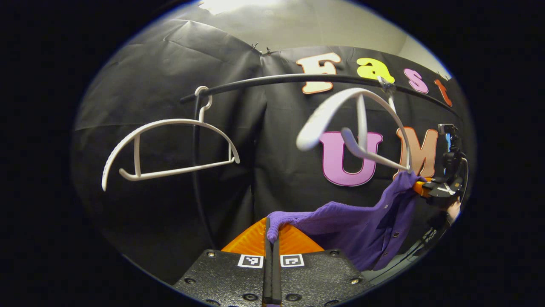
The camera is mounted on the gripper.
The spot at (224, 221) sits 51.2 cm from the camera.
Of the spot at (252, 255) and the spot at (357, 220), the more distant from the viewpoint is the spot at (357, 220).
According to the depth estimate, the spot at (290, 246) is 8.2 cm from the camera.
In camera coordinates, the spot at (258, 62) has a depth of 65.1 cm.
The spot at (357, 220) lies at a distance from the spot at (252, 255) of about 13.9 cm.
